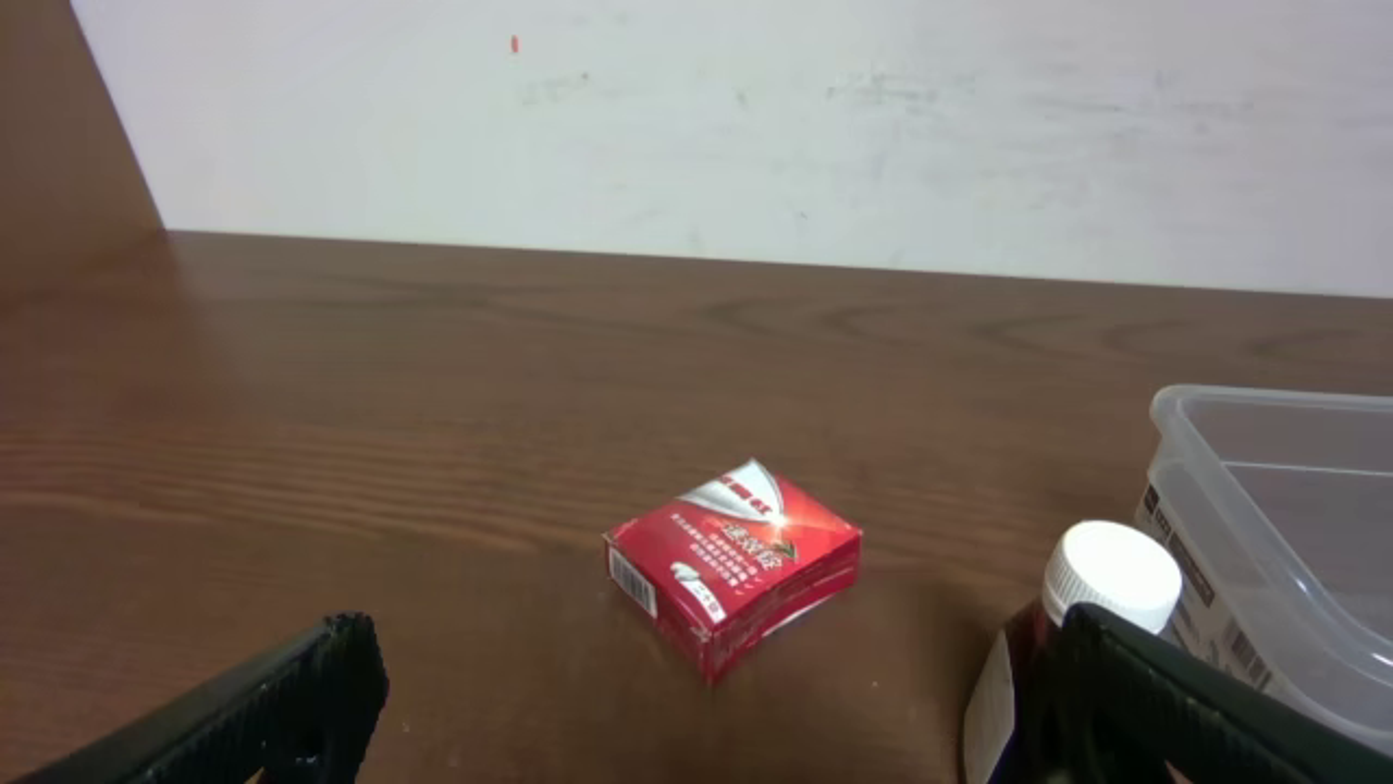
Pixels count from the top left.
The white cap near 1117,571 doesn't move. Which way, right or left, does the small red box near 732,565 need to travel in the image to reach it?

Right

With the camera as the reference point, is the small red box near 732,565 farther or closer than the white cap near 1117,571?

Farther

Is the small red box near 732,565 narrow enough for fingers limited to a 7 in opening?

Yep

